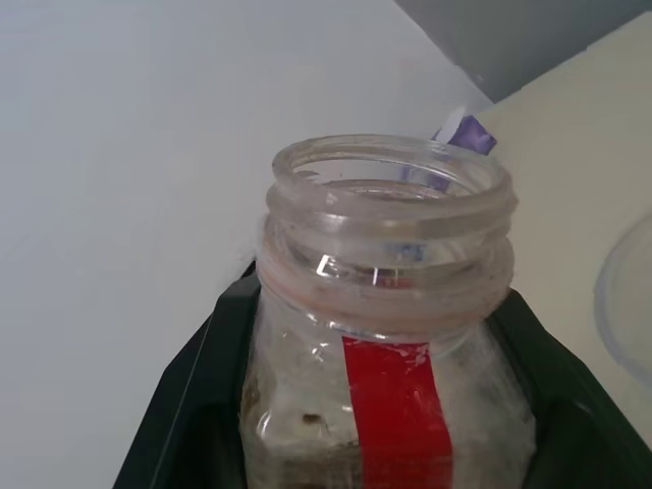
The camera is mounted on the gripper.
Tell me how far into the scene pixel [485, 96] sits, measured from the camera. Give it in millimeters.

Looking through the camera, pixel [485, 96] is about 840 mm away.

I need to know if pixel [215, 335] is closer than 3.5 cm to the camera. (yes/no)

no

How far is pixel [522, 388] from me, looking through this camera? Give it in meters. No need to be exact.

Looking through the camera, pixel [522, 388] is about 0.06 m away.

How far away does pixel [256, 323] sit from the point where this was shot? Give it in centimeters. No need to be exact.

The camera is separated from pixel [256, 323] by 7 cm.

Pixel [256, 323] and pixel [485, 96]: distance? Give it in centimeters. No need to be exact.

The vector from pixel [256, 323] to pixel [485, 96] has a length of 90 cm.

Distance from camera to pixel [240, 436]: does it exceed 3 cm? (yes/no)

yes

